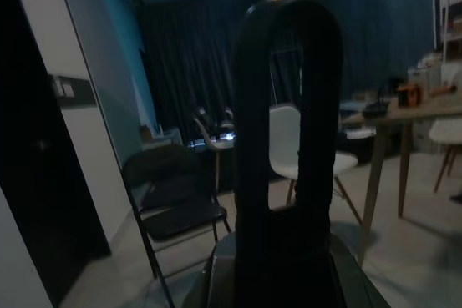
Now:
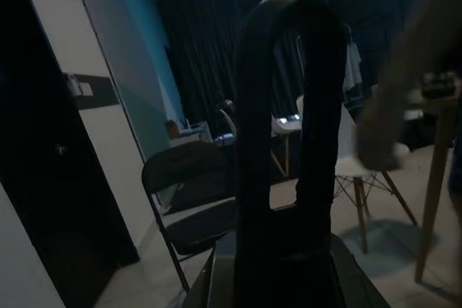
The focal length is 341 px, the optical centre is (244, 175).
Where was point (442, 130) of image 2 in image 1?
[378, 143]
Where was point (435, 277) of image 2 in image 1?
[372, 267]
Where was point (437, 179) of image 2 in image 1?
[374, 183]
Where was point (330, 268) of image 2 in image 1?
on the gripper
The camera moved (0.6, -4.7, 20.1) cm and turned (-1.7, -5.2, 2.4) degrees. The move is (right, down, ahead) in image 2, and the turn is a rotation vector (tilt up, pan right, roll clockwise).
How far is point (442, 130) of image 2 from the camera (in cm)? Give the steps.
Same point in image 1: (378, 143)
Lens distortion: small
Corrected for the turn = (378, 143) rotated by (1.7, 5.2, -2.4) degrees = (414, 125)
Parallax in x = 414 - 442 = -28 px
Pixels from centre = 414 - 244 = 170 px
Depth = (focal length × move right - pixels from centre × move ahead) / parallax = (341 × 0.6 - 170 × 20.1) / (-28) = (204.6 - 3417) / (-28) = -3212.4 / (-28) = 114.7 cm
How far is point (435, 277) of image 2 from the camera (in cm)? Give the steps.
Same point in image 1: (372, 267)
Lens distortion: small
Corrected for the turn = (372, 267) rotated by (1.7, 5.2, -2.4) degrees = (411, 253)
Parallax in x = 411 - 435 = -24 px
Pixels from centre = 411 - 244 = 167 px
Depth = (focal length × move right - pixels from centre × move ahead) / parallax = (341 × 0.6 - 167 × 20.1) / (-24) = (204.6 - 3356.7) / (-24) = -3152.1 / (-24) = 131.3 cm
